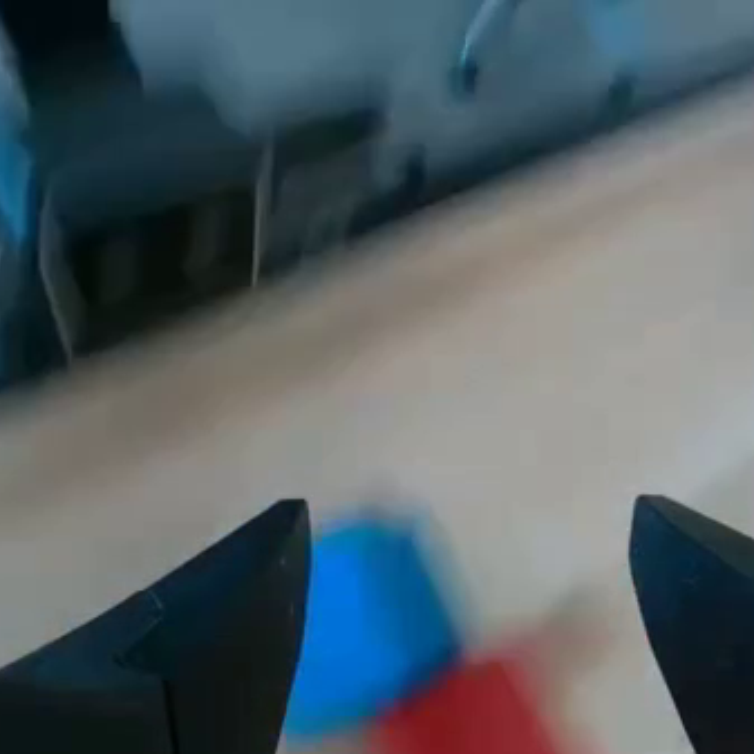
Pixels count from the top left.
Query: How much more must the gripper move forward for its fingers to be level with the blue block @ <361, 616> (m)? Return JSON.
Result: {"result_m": 0.028}
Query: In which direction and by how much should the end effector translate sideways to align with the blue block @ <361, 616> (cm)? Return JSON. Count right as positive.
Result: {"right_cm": -1.9}
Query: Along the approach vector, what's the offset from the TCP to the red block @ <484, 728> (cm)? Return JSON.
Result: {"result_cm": 2.1}
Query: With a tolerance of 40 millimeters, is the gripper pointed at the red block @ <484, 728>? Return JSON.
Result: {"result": false}
